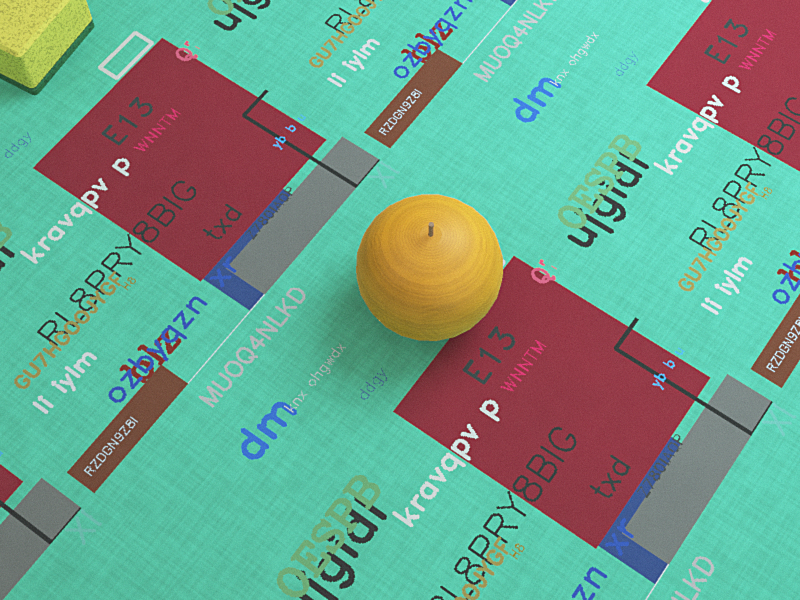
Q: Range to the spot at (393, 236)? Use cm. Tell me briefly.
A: Roughly 63.2 centimetres from the viewpoint.
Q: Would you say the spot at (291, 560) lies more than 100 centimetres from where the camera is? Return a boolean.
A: False
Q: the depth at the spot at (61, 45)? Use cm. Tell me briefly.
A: Approximately 74.5 centimetres.
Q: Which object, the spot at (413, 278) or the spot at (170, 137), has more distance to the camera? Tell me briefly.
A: The farther one is the spot at (170, 137).
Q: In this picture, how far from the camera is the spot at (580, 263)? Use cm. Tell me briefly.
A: 69.9 centimetres.
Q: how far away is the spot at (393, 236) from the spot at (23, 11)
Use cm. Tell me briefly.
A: Straight line: 26.1 centimetres.
